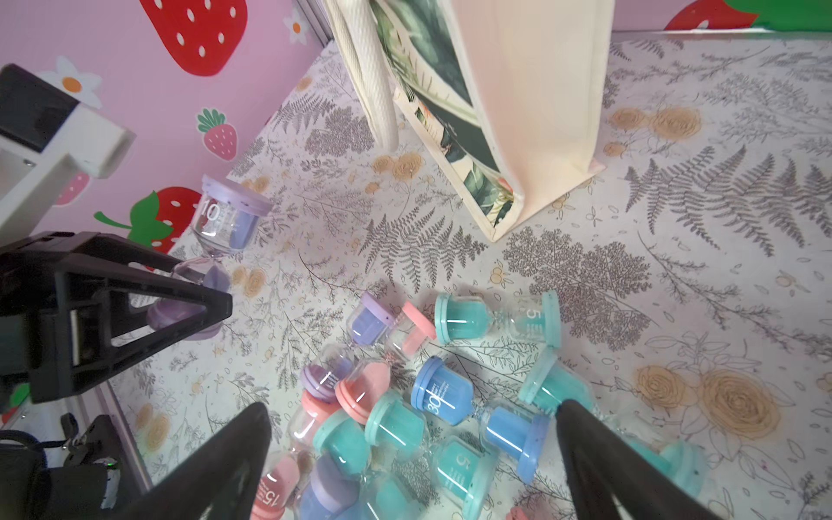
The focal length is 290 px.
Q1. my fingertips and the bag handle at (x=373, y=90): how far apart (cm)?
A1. 19.2 cm.

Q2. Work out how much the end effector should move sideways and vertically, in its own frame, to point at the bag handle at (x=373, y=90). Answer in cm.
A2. 2.8 cm to the left and 9.3 cm up.

